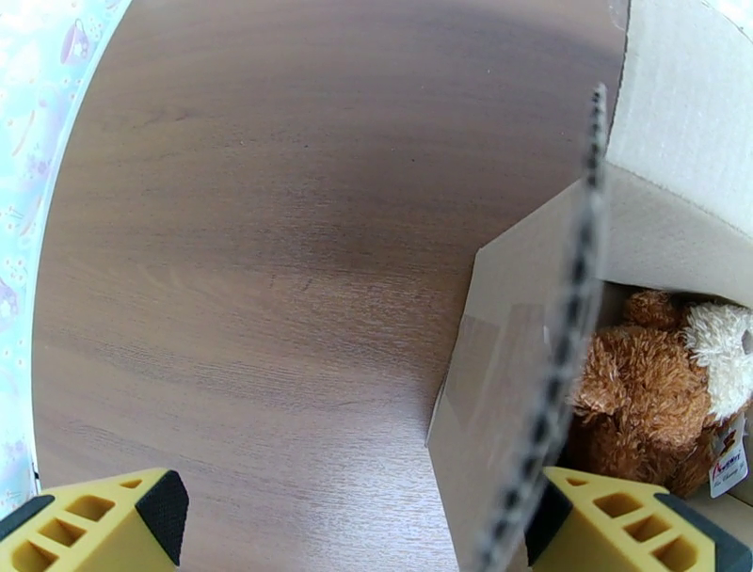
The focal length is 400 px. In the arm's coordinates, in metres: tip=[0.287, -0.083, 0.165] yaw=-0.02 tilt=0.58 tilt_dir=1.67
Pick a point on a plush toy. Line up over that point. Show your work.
Plush toy: at (667, 373)
Going straight down, the gripper lands at: (377, 395)
Error right in the picture ≈ 0.159 m
Error up in the picture ≈ 0.013 m
Picture right, in the arm's axes = (cos(yaw), sin(yaw)) = (cos(-0.02), sin(-0.02)) = (1.000, -0.020)
Picture up, in the arm's axes = (-sin(yaw), cos(yaw)) = (0.020, 1.000)
Move = error right × picture right + error up × picture up = 0.159 × (1.000, -0.020) + 0.013 × (0.020, 1.000) = (0.159, 0.010) m
Target = tip + move = (0.287, -0.083) + (0.159, 0.010) = (0.446, -0.073) m
Length of the move = √(0.159² + 0.010²) = 0.159 m
Already lined up (within 0.02 m)? 0.159 ≥ 0.02, so no
